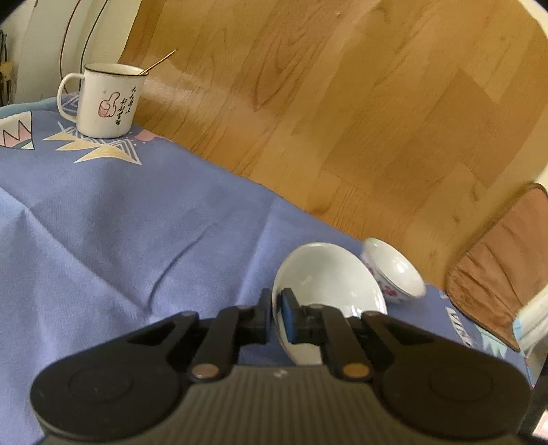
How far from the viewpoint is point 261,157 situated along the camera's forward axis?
348mm

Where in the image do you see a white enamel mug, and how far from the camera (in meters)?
[104, 99], 0.204 meters

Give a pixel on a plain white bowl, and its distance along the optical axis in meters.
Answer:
(325,277), 0.196 meters

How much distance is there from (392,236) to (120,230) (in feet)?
1.223

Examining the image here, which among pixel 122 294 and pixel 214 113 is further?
pixel 214 113

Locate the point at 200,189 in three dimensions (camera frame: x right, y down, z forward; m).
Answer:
(-0.083, -0.047, 0.253)

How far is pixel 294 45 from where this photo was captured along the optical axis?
27.5cm

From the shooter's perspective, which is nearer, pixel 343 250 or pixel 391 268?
pixel 343 250

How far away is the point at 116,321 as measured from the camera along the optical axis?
0.118m

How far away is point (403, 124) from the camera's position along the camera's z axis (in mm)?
311

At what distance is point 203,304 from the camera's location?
155mm

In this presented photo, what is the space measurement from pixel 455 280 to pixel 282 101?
0.436 metres

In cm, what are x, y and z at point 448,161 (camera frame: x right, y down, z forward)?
(25.7, -11.4, 32.4)

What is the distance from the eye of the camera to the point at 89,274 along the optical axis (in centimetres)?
12.4

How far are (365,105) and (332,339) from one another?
329 millimetres

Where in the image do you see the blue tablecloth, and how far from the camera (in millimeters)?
[120,223], 167 millimeters

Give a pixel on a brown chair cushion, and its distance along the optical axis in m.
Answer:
[497,267], 0.386 m

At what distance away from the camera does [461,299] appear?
0.386 meters

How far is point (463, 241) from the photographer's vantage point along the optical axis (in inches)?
15.46

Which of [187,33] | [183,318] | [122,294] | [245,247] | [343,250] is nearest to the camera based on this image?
[183,318]

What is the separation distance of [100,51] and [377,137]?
0.506 meters
